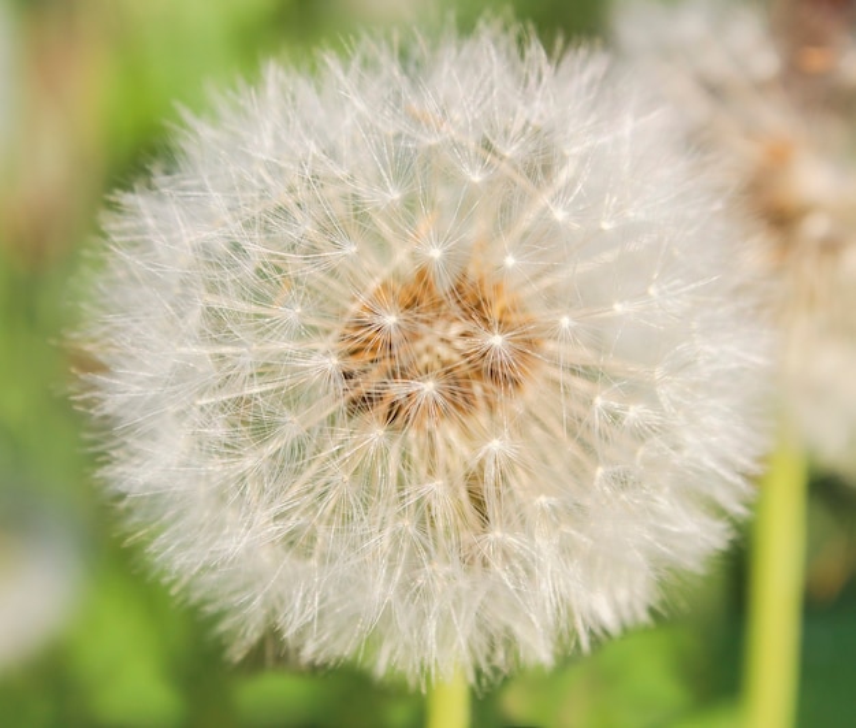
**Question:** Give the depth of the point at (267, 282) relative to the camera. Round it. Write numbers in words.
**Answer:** eleven centimetres

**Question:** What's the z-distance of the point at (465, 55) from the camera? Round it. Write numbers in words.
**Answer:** eleven centimetres

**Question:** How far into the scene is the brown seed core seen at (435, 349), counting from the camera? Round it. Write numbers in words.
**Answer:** eleven centimetres

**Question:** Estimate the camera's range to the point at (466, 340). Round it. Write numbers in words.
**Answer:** ten centimetres

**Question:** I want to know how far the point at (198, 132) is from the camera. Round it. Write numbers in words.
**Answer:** eleven centimetres

